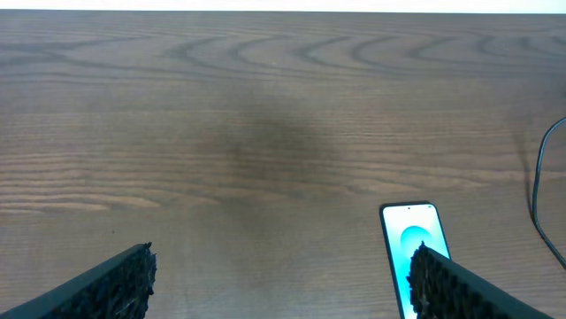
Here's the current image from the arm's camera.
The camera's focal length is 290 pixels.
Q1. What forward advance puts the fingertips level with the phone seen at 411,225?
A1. around 219 millimeters

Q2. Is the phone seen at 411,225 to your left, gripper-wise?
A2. no

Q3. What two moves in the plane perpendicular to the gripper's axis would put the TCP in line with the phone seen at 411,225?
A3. right 160 millimeters; down 162 millimeters

